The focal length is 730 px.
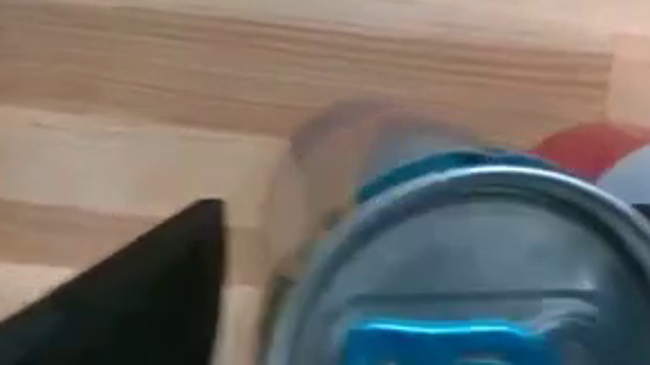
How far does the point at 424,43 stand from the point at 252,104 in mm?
53

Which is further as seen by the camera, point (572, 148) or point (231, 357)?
point (231, 357)

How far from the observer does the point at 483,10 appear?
0.208 meters

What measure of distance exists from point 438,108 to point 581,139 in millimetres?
42

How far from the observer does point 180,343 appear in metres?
0.088

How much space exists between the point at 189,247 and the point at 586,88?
16.1cm

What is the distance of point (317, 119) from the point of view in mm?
211

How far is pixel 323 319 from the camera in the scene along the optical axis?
8.0 centimetres

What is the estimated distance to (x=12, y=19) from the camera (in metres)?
0.202

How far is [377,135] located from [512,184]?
0.436 feet

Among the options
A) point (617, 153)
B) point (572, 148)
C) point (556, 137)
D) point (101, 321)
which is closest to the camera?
point (101, 321)

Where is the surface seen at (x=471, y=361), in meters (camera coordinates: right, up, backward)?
(0.016, -0.019, -0.080)

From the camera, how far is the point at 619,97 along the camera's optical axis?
0.214 m

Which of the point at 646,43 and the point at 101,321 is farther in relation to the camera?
the point at 646,43

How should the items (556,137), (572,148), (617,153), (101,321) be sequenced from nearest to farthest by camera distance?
1. (101,321)
2. (617,153)
3. (572,148)
4. (556,137)

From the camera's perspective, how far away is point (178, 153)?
0.210 meters

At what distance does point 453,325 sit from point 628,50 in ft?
0.536

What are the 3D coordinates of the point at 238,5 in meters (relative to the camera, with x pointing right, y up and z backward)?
(-0.024, 0.050, -0.204)

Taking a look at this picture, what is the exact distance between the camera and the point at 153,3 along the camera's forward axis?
0.203m

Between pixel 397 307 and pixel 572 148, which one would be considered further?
pixel 572 148

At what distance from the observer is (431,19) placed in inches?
8.18

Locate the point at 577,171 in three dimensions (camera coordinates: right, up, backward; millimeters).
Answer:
(61, 3, -172)

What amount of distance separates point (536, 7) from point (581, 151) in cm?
5.1
